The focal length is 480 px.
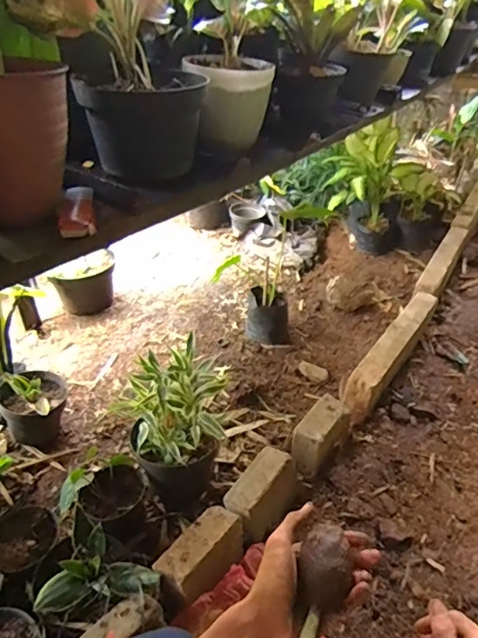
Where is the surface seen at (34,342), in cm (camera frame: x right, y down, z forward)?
(-70.4, 8.1, 166.9)

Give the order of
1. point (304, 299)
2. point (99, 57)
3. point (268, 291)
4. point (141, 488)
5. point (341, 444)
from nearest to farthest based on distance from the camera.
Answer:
point (99, 57) < point (141, 488) < point (341, 444) < point (268, 291) < point (304, 299)

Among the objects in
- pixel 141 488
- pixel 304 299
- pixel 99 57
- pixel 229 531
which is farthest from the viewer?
pixel 304 299

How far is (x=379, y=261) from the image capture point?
7.144 ft

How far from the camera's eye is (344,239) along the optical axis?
231.2cm

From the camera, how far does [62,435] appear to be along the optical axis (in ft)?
4.346

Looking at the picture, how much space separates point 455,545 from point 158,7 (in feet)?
4.010

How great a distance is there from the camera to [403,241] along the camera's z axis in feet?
7.238

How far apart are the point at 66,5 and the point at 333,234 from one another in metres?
1.820

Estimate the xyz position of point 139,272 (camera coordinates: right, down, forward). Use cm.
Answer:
(-43.1, -20.3, 209.3)

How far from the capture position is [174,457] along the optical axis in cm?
106.0

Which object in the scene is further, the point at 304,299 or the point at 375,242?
the point at 375,242

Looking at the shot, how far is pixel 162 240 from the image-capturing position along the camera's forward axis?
2263mm

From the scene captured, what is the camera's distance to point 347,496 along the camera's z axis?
1.154 m

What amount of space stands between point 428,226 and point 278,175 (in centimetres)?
73.1

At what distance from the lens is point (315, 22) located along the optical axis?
107.0 centimetres

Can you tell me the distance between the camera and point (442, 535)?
1.085 metres

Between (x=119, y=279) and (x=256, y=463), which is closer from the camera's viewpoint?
(x=256, y=463)

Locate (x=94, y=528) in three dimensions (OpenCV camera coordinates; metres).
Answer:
(-0.274, 0.396, 0.918)

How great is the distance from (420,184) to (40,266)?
1884 mm

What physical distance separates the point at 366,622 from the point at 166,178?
35.74 inches

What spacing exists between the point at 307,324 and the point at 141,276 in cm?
75.5

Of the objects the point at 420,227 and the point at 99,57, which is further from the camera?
the point at 420,227
